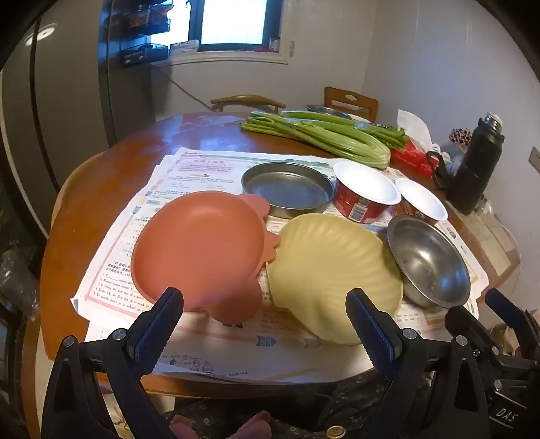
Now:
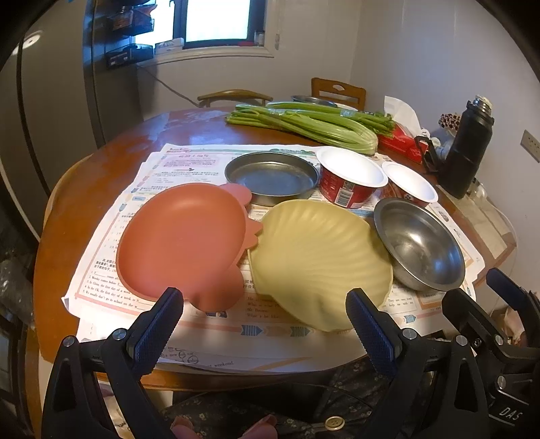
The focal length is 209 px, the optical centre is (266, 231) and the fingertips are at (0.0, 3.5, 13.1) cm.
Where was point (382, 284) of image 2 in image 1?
[392, 300]
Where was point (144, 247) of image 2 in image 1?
[160, 254]
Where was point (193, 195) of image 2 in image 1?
[211, 203]
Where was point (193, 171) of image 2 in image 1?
[208, 177]
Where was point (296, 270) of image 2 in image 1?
[311, 283]
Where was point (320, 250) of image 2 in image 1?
[334, 265]
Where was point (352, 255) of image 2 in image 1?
[364, 271]
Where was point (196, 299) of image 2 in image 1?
[215, 310]
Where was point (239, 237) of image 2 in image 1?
[257, 249]
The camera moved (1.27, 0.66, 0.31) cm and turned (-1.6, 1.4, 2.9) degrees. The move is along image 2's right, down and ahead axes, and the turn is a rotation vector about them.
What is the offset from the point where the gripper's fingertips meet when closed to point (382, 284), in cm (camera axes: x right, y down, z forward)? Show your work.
Match in image 1: (392, 300)
Lens distortion: too large to triangulate
Depth ≈ 17.0 cm
Right of the camera ≈ 10.9 cm
Down from the camera ≈ 5.0 cm
From the fingertips = (right, down, depth) - fingertips = (10.9, 5.0, 17.0) - (0.0, 3.5, 13.1) = (10.9, 1.5, 3.9) cm
Between the fingers? no
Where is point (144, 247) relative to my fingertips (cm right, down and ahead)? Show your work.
Match in image 1: (160, 254)
Lens distortion: too large to triangulate
Depth ≈ 19.4 cm
Right of the camera ≈ -12.9 cm
Down from the camera ≈ 1.8 cm
From the fingertips = (right, down, depth) - fingertips = (-12.9, 1.8, 19.4) - (0.0, 3.5, 13.1) = (-12.9, -1.7, 6.3) cm
Between the fingers? no
